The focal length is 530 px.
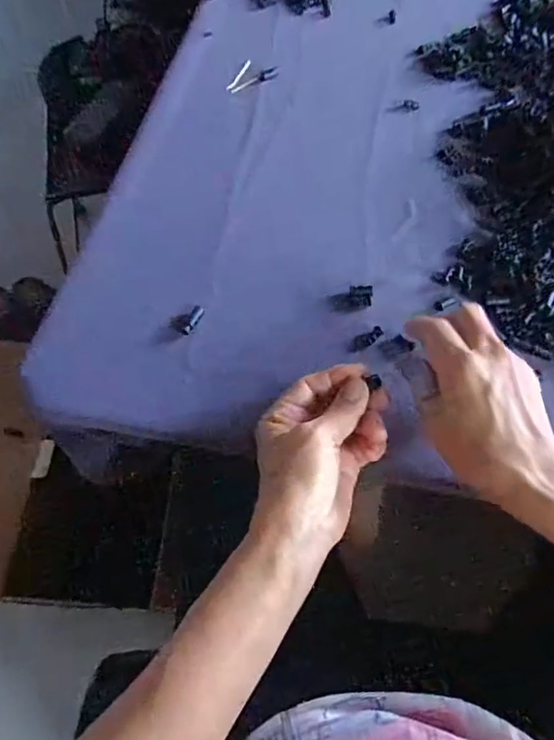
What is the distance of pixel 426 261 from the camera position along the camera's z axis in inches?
17.16

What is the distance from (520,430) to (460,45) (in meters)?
0.490

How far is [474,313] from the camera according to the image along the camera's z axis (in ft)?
1.076

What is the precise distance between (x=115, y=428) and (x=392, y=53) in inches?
19.88

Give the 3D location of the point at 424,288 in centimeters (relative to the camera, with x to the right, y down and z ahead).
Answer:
(11.9, -6.6, 42.5)

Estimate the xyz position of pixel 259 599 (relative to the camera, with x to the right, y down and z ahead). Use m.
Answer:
(-0.009, 0.120, 0.276)

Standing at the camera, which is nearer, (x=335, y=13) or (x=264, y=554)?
(x=264, y=554)

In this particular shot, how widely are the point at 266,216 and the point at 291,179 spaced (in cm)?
5.5

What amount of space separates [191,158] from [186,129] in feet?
0.140

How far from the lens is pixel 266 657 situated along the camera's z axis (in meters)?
0.281

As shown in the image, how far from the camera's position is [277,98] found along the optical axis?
55.5cm

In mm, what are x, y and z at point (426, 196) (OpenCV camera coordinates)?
(134, -156, 472)

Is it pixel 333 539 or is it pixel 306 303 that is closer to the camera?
pixel 333 539

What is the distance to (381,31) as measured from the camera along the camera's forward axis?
0.609 m

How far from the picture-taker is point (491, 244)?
0.433m

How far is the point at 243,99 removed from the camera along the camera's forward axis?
1.812 ft

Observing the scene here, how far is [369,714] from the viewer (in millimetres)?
344

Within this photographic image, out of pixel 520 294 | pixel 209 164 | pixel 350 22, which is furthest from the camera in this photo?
pixel 350 22

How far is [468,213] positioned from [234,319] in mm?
225

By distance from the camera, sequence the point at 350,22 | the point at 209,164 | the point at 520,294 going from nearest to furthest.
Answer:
the point at 520,294
the point at 209,164
the point at 350,22

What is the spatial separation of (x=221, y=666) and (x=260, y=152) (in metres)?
0.438

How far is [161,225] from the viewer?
458 mm

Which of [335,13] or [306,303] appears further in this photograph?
[335,13]
